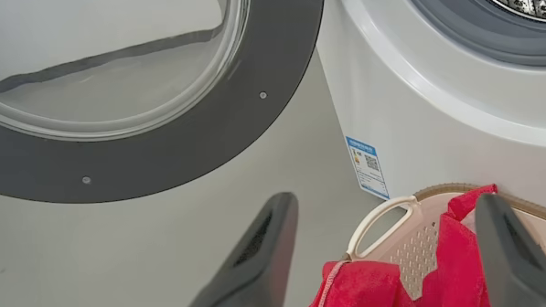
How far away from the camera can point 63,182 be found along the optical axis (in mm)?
532

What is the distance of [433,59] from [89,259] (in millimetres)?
770

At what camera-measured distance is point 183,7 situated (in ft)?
1.586

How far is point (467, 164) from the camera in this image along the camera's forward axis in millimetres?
525

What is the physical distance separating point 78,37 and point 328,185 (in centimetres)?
52.9

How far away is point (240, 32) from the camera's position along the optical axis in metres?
0.508

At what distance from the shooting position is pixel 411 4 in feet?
1.620

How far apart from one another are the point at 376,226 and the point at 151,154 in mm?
393

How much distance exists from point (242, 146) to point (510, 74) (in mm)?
323

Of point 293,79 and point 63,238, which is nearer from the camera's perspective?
point 293,79

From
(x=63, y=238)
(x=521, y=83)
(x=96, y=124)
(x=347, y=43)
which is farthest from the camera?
(x=63, y=238)

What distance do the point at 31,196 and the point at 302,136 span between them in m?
0.638

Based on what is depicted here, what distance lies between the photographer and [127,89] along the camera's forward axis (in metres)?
0.504

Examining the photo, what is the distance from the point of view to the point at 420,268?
545 mm

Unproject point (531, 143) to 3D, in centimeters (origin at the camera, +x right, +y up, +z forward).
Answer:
(26.7, 1.1, 42.8)

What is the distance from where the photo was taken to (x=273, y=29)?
52.0 cm

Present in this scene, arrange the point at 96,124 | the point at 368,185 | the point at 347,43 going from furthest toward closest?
the point at 368,185 → the point at 347,43 → the point at 96,124

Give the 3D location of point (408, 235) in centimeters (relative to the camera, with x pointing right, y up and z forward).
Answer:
(16.8, -10.4, 54.6)

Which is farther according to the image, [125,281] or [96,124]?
[125,281]

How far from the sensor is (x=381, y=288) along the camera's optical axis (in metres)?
0.429

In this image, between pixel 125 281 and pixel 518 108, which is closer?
pixel 518 108

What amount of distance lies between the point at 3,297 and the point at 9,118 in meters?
0.613

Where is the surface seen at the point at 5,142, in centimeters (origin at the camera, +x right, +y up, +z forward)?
(-25.5, 1.0, 49.6)
